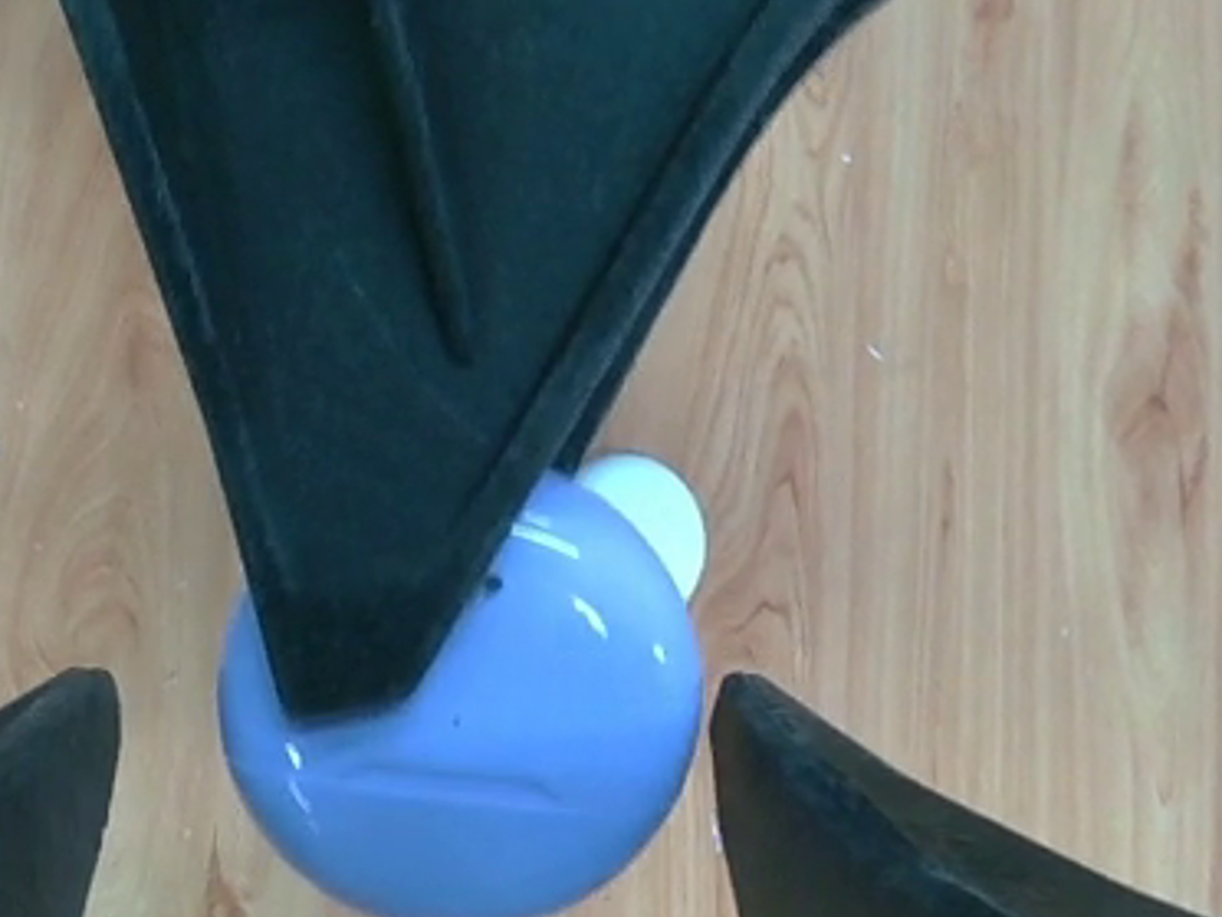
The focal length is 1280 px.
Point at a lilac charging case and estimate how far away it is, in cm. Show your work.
Position in the image: (481, 806)
Opposite edges: (255, 814), (693, 638)
Apparent size = √((693 - 255)² + (814 - 638)²) = 472 px
True size ≈ 4.6 cm
Distance from the camera = focal length · true size / apparent size = 1280 · 4.6 / 472 = 12.5 cm
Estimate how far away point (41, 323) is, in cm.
30.6
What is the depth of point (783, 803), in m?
0.120
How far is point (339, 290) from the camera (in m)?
0.110
